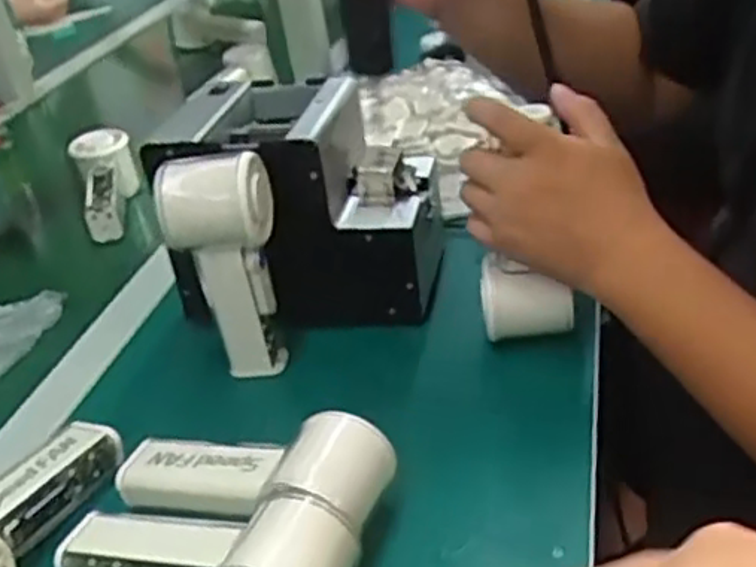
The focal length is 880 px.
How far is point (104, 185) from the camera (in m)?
0.846
